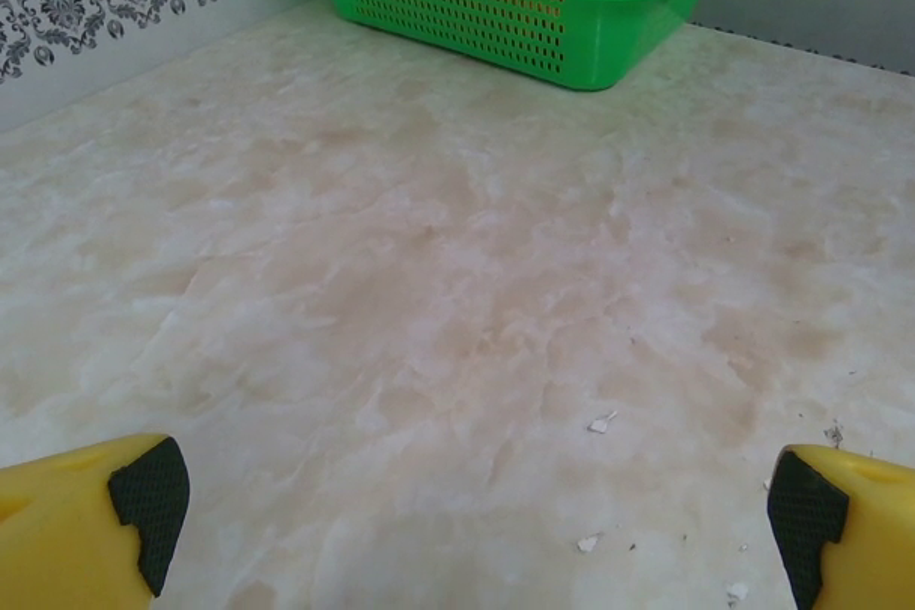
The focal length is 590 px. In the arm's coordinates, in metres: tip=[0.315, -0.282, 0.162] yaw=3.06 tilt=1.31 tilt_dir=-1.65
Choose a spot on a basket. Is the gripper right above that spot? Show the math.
Basket: at (595, 35)
Going straight down, the gripper lands: below the picture
Error right in the picture ≈ 0.085 m
Error up in the picture ≈ 0.373 m
Picture right, in the arm's axes = (cos(yaw), sin(yaw)) = (cos(3.06), sin(3.06)) = (-0.997, 0.082)
Picture up, in the arm's axes = (-sin(yaw), cos(yaw)) = (-0.082, -0.997)
Move = error right × picture right + error up × picture up = 0.085 × (-0.997, 0.082) + 0.373 × (-0.082, -0.997) = (-0.115, -0.365) m
Target = tip + move = (0.315, -0.282) + (-0.115, -0.365) = (0.200, -0.647) m
Length of the move = √((-0.115)² + (-0.365)²) = 0.383 m
Lined up (within 0.02 m)? 0.383 ≥ 0.02, so no
